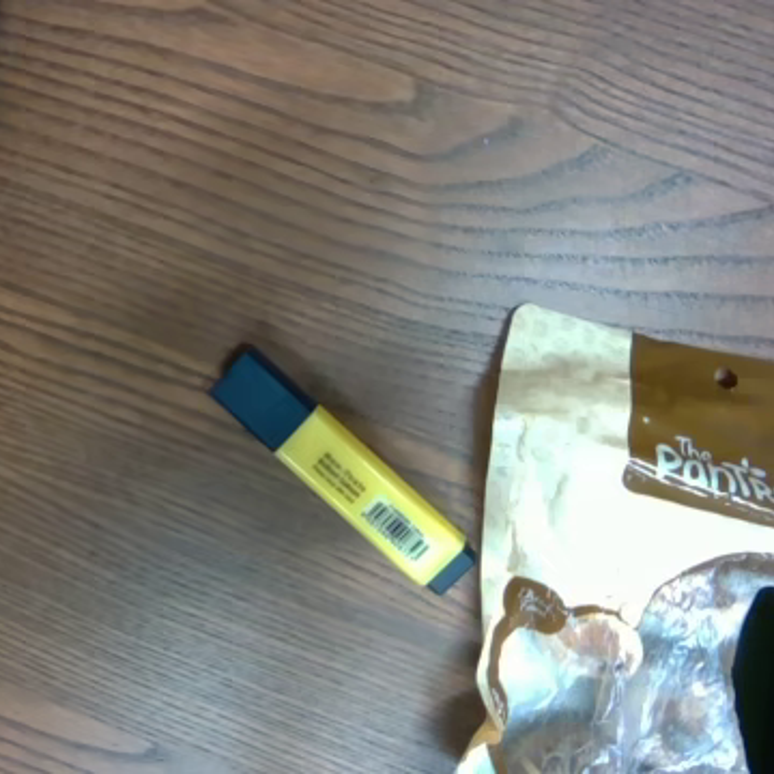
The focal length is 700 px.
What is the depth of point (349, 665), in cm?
28.1
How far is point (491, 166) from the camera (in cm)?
25.0
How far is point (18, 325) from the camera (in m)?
0.273
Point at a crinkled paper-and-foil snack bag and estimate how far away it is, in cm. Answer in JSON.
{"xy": [710, 476], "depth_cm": 22.3}
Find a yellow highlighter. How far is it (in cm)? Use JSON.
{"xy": [261, 396], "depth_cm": 25.1}
